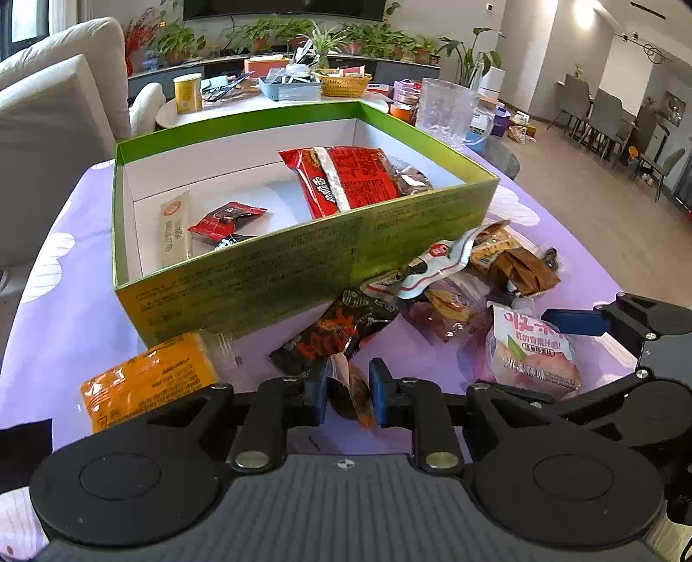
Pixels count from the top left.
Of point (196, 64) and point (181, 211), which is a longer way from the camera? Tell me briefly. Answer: Point (196, 64), I'd say.
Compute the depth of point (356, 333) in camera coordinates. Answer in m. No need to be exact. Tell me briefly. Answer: 0.18m from the camera.
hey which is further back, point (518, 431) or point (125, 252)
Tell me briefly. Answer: The farther one is point (125, 252).
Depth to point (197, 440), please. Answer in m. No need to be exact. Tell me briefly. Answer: About 0.06m.
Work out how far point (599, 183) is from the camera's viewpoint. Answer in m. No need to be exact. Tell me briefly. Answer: 2.25m or so.
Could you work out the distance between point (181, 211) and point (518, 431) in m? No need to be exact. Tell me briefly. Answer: About 0.27m apart.
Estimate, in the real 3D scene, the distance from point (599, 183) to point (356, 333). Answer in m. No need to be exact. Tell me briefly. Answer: Around 3.32m, point to point.
